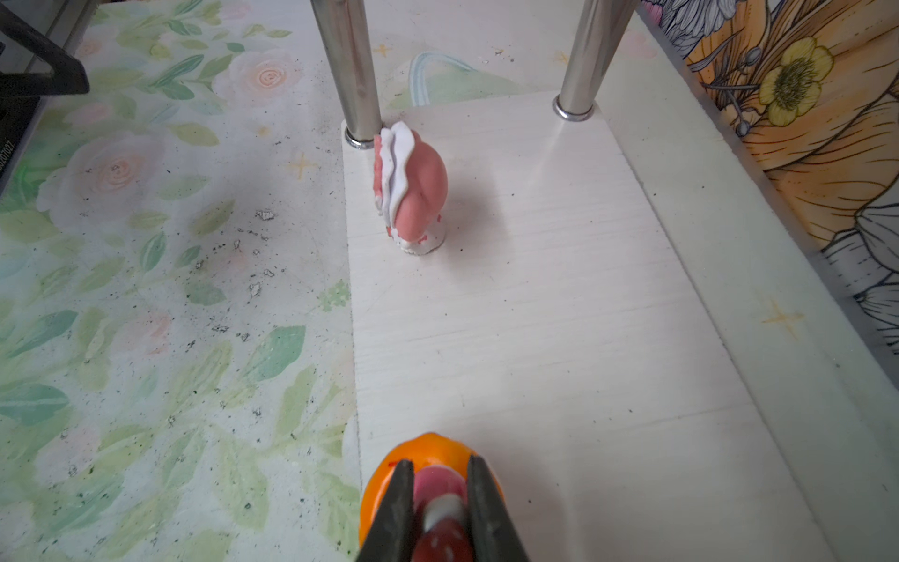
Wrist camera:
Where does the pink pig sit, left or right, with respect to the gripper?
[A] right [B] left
[B] left
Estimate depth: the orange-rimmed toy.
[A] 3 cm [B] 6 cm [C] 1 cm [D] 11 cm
[D] 11 cm
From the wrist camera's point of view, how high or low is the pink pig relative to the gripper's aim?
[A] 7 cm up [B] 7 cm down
[A] 7 cm up
